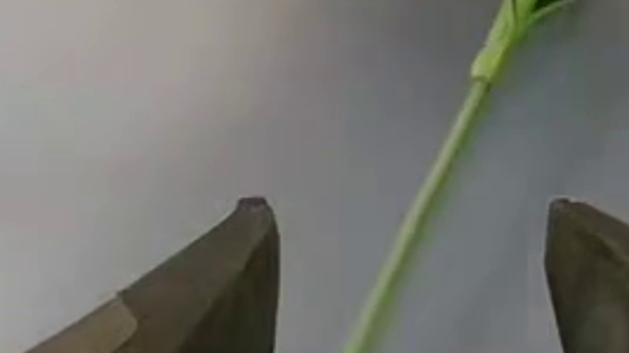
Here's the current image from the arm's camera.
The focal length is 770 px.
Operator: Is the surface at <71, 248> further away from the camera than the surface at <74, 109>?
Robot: no
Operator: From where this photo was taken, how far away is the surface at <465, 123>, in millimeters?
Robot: 201
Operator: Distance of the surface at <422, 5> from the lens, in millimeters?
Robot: 232
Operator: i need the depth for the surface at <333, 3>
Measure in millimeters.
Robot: 242
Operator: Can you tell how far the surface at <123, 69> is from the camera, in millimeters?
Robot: 243
